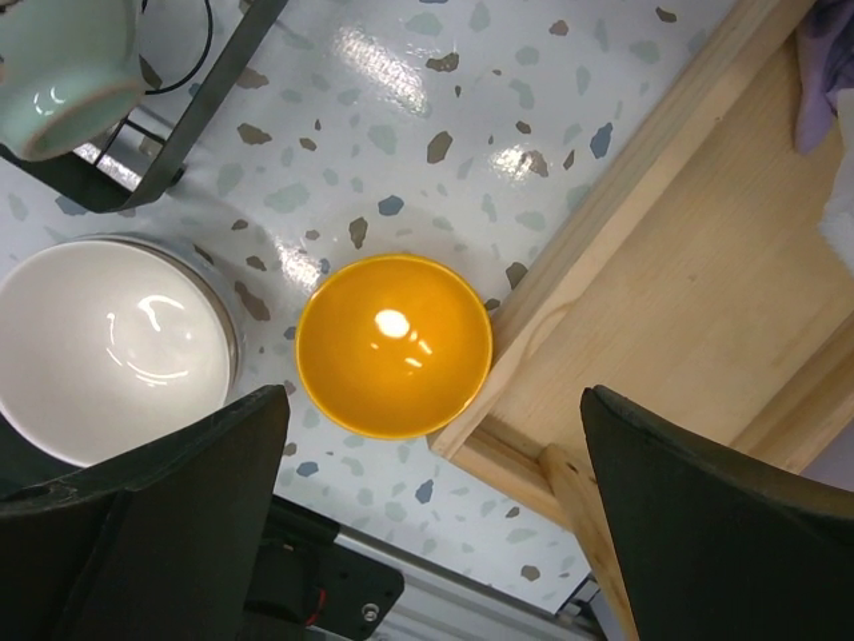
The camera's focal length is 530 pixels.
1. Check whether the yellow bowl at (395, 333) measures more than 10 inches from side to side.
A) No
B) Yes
A
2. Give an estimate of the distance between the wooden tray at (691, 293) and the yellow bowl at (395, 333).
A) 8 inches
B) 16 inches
A
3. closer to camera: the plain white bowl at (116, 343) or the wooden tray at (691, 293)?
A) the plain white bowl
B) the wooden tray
A
